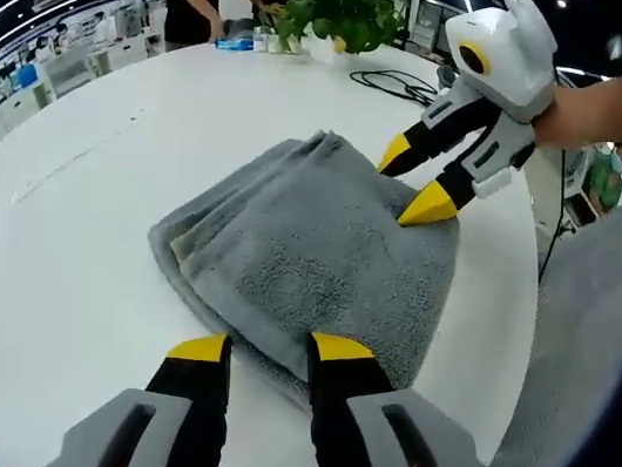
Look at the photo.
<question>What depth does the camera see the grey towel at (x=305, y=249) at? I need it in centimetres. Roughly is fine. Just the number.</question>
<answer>15</answer>
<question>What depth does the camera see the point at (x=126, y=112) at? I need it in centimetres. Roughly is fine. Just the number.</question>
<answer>31</answer>
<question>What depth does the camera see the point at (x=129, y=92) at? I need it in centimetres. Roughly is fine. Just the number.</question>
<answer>38</answer>
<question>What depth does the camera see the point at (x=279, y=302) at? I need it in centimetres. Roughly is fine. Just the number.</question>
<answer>13</answer>
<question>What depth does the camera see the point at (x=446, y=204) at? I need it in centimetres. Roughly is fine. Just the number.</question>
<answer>16</answer>
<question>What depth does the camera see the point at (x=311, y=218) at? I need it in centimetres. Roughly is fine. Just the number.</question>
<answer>16</answer>
